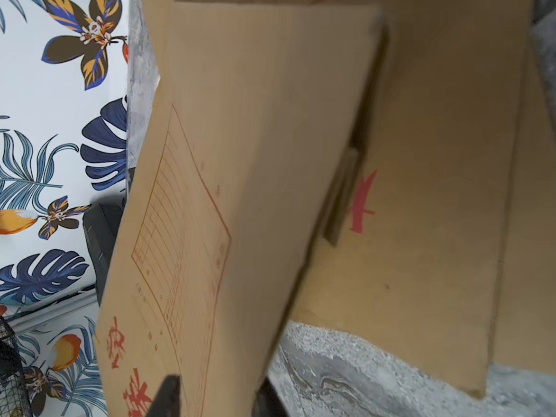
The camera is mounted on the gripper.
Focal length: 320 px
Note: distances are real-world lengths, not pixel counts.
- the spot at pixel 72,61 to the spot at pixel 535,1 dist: 45.6 centimeters
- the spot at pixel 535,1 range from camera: 11.0 centimeters
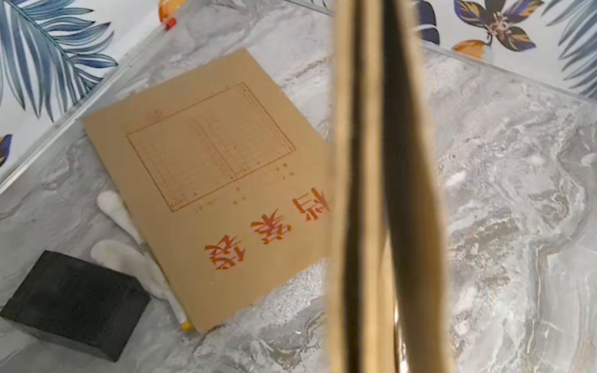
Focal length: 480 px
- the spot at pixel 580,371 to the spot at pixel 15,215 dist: 62.6 centimeters
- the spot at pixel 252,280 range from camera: 51.5 centimeters
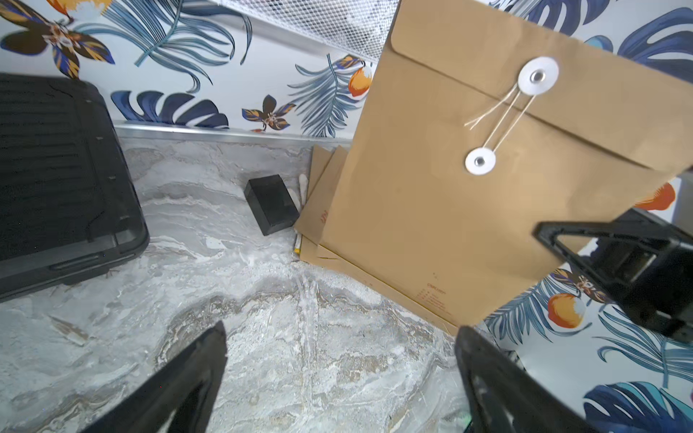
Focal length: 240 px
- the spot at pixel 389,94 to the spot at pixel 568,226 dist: 20.5 centimeters
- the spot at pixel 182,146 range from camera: 47.3 centimeters
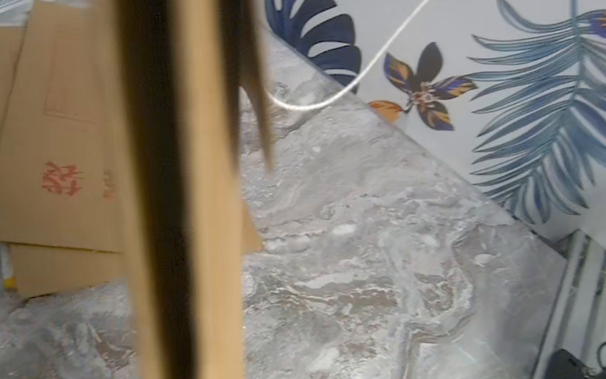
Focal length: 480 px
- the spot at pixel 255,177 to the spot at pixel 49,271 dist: 24.6 centimeters
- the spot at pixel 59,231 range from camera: 41.1 centimeters
